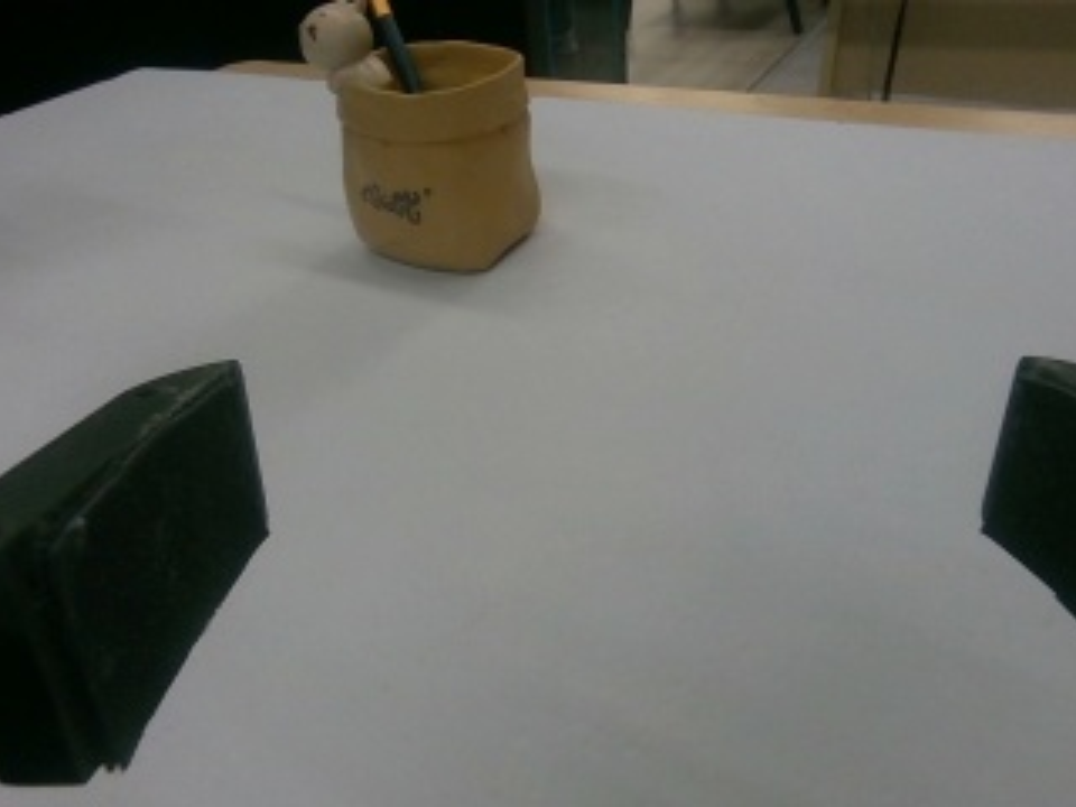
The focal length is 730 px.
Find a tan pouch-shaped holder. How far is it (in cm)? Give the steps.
Location: (442, 159)
Edges: (345, 166), (529, 148)
Size in the image = sqrt((529 - 345)^2 + (166 - 148)^2) = 185 px
Physical size: about 7.7 cm
Distance = focal length * physical size / size in the image = 730 * 7.7 / 185 = 30.4 cm
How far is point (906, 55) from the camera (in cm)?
139.8
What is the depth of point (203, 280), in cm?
33.2
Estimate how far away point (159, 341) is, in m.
0.297
